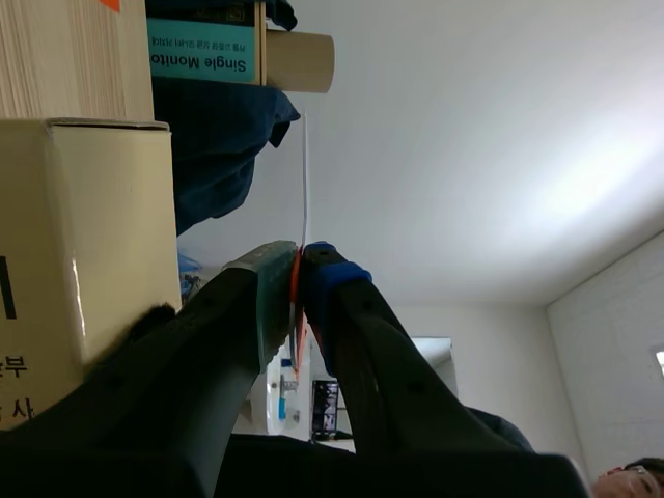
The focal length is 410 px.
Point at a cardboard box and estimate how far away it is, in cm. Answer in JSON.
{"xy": [88, 251], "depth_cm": 13.6}
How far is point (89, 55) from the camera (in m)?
0.31
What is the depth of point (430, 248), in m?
1.97
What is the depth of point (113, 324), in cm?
15.0
